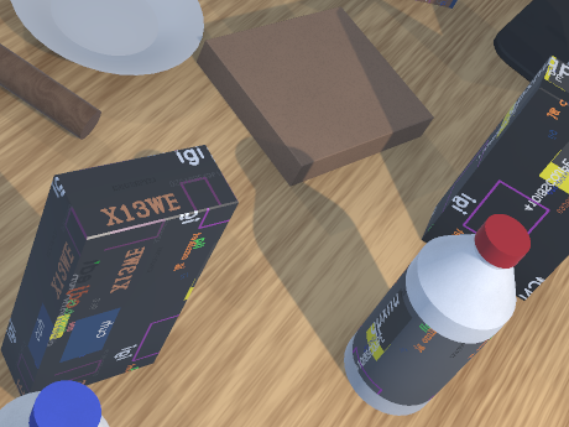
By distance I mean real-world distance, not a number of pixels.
Work out how far pixel (350,63) is from pixel (241,357). around 29.2 centimetres
dist pixel (77,394) to pixel (567,162)? around 38.5 centimetres
Camera distance of pixel (350,63)? around 86.2 centimetres
